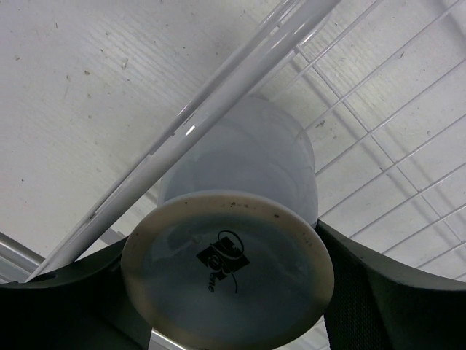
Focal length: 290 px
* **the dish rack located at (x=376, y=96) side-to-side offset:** 95 millimeters to the right.
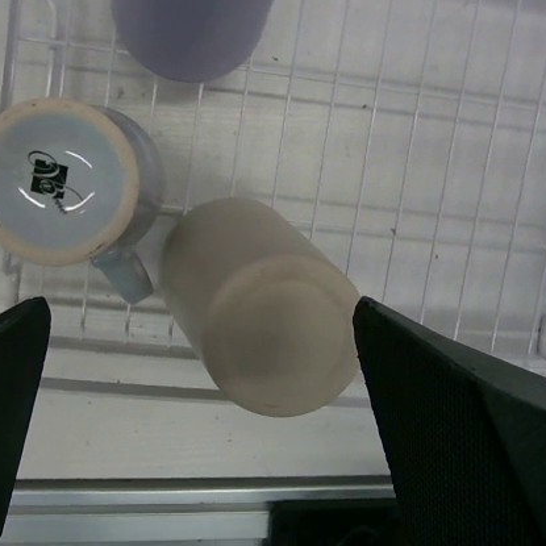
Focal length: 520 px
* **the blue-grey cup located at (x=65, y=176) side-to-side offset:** 54 millimeters to the left.
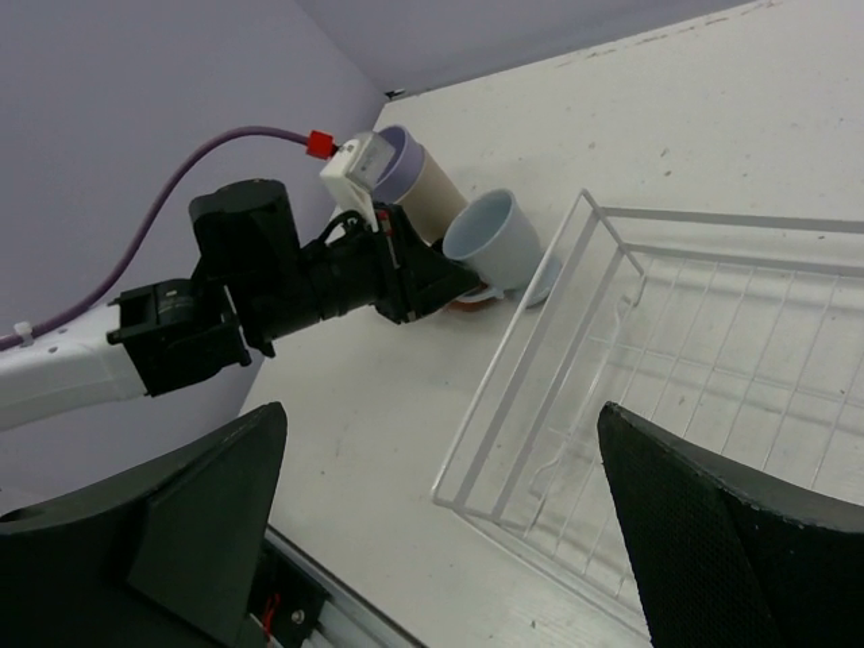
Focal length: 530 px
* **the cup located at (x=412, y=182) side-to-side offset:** 31 millimeters to the left.
